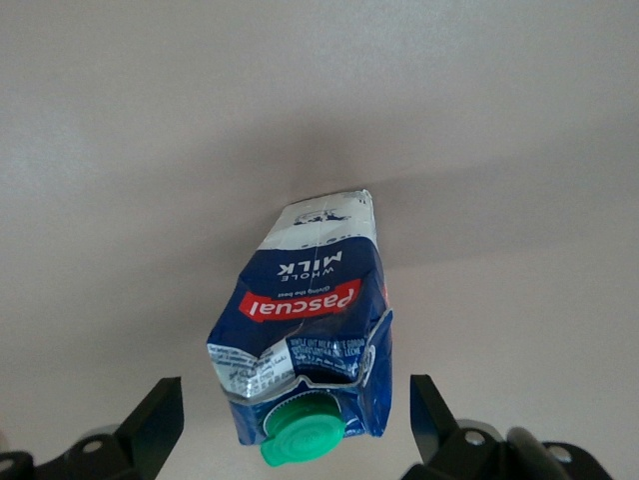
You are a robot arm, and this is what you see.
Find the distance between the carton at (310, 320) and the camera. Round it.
0.16 m
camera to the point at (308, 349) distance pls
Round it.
0.14 m
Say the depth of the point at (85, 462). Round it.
0.10 m
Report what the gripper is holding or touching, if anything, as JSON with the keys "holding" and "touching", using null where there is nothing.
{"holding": null, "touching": null}
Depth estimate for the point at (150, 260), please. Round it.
0.36 m
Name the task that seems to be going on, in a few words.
reaching to grasp the carton
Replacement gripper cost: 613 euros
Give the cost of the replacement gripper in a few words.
613 euros
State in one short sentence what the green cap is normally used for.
It closes the container's opening and is removed to pour out the contents.
